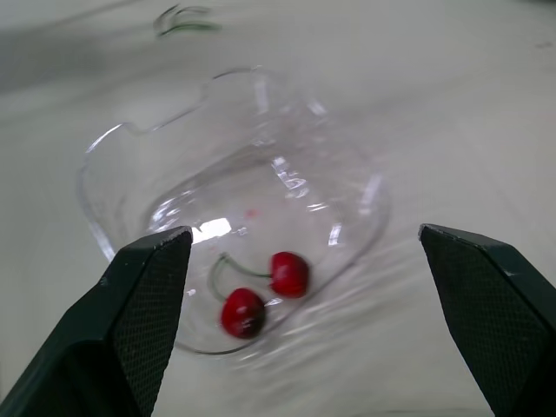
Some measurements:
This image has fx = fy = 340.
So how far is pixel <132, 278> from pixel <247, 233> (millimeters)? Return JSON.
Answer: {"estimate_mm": 190}
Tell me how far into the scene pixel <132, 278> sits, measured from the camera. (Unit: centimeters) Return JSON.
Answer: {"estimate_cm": 6.5}
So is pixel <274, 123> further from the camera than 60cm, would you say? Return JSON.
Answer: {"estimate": false}
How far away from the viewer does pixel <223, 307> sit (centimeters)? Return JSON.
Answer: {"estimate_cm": 21.4}
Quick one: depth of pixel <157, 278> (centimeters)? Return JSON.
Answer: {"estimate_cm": 7.3}
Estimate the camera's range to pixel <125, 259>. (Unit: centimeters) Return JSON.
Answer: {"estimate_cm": 7.0}
